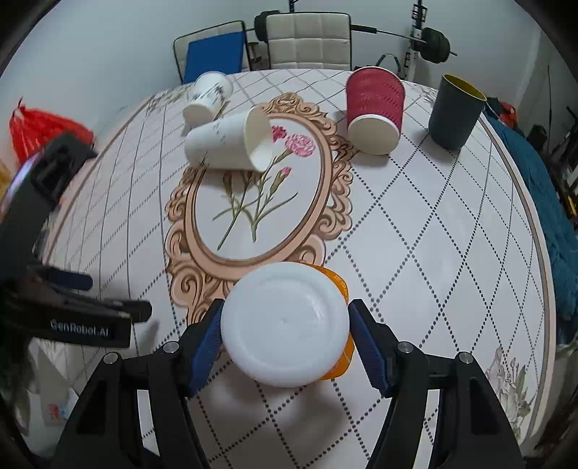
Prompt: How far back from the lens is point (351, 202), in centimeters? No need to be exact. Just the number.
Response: 17

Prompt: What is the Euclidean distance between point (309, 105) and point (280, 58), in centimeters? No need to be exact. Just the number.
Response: 75

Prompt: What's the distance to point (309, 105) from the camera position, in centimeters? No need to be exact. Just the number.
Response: 25

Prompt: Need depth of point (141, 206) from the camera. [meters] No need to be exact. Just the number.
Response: 0.20

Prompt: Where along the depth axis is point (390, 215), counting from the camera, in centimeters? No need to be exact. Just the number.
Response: 16

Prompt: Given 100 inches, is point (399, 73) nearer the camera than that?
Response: yep

